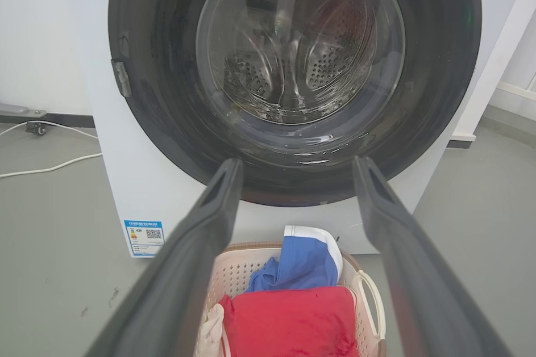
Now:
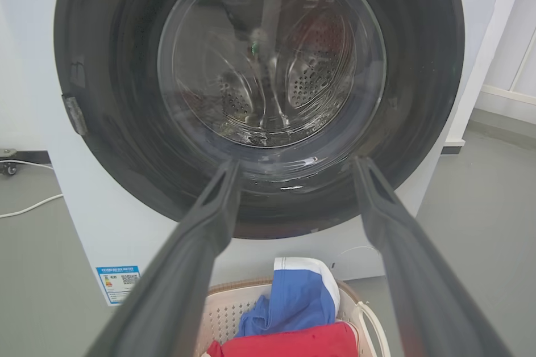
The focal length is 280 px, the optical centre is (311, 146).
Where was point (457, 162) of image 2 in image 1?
[465, 156]
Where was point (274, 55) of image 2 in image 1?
[296, 38]
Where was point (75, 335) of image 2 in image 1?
[100, 281]
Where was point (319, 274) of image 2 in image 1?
[325, 243]
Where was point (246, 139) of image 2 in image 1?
[265, 115]
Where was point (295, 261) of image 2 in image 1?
[303, 229]
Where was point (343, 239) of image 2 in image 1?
[349, 214]
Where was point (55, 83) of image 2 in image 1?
[105, 49]
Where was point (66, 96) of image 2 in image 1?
[115, 61]
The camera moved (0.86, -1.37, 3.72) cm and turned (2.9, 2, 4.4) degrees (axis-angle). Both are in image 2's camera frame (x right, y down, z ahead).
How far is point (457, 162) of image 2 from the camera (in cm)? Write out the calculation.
Same point in image 1: (465, 156)
Lens distortion: small
Without the rotation = (465, 156) rotated by (-2.9, -2, -4.4) degrees = (454, 159)
Disparity in x = 454 − 457 = -3 px, too small to triangulate
Estimated depth ≈ 126.3 cm
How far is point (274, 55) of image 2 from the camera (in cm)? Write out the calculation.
Same point in image 1: (296, 38)
Lens distortion: small
Without the rotation = (296, 38) rotated by (-2.9, -2, -4.4) degrees = (279, 55)
Disparity in x = 279 − 274 = 5 px, too small to triangulate
Estimated depth ≈ 40.3 cm
